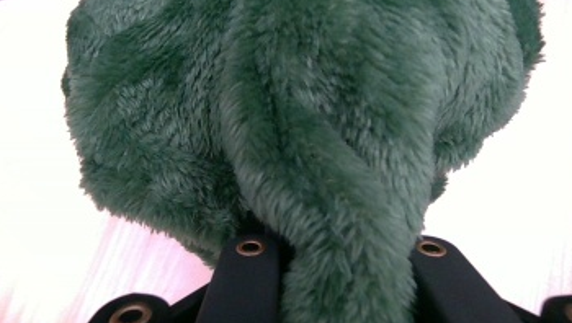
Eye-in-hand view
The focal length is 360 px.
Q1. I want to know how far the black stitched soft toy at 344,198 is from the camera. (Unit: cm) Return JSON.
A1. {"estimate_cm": null}

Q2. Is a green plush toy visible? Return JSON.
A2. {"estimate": true}

